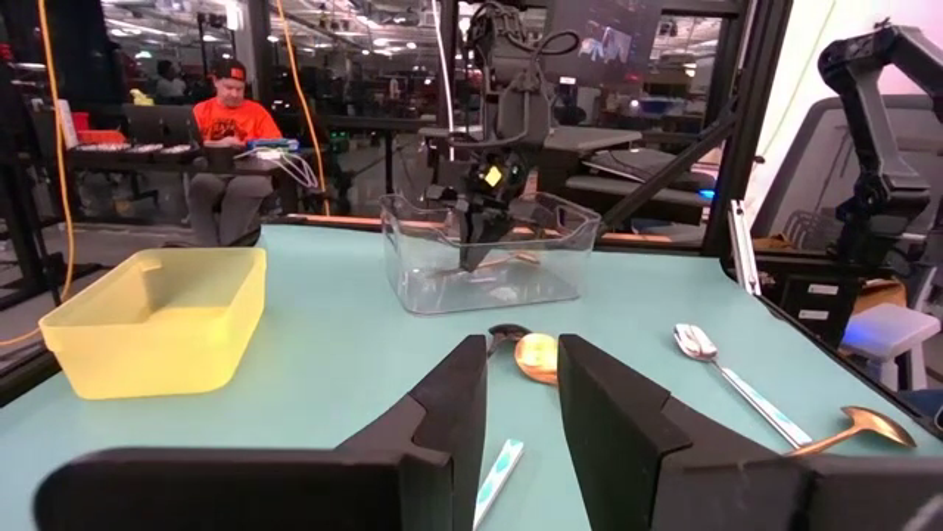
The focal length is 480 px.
Prompt: What is the remaining forward travel for the fingers to reach the silver spoon seen at (693, 339)? Measure in cm. Number only.
Response: 33.8

Prompt: Is the silver spoon seen at (693, 339) to your left, gripper-wise? Answer yes or no.
Response: no

